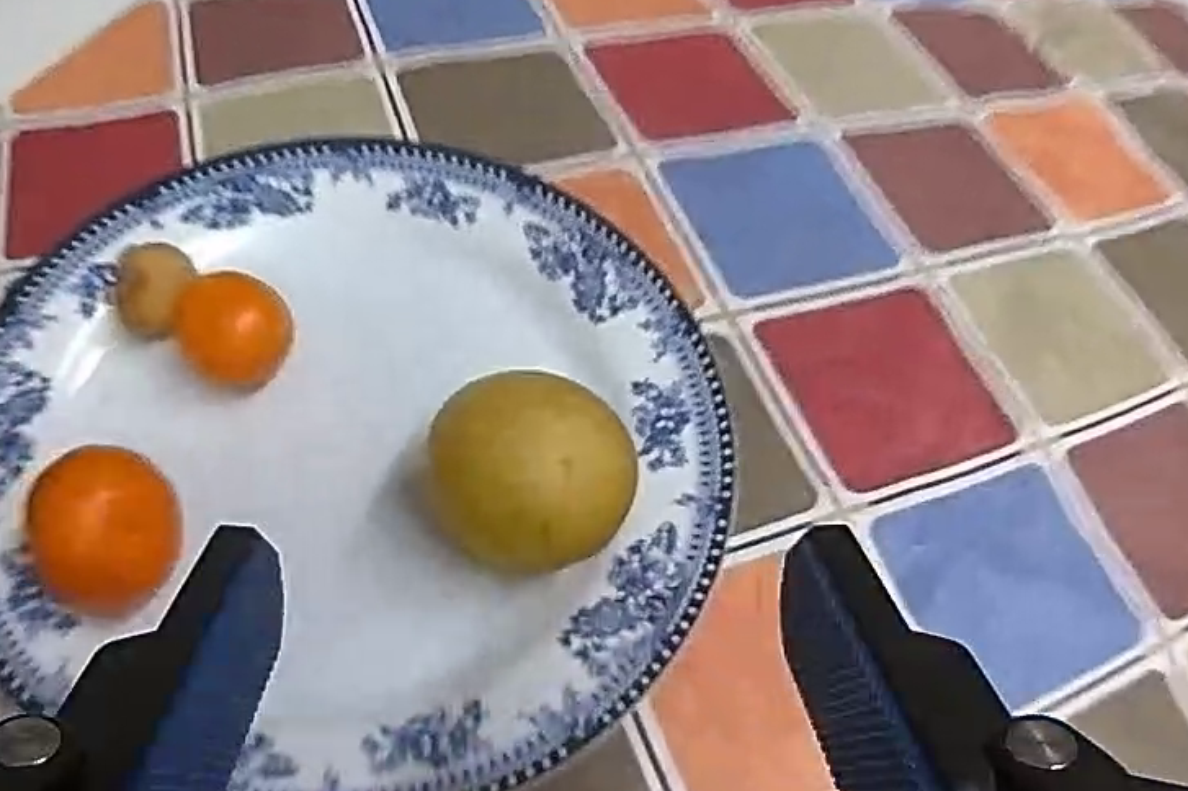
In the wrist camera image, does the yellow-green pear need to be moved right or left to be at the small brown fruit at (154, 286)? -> left
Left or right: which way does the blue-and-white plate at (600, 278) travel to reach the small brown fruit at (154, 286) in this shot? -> left
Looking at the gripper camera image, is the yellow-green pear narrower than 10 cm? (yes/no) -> yes
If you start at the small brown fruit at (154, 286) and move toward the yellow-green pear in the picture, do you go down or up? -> down
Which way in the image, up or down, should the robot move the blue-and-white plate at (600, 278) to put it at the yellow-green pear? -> down
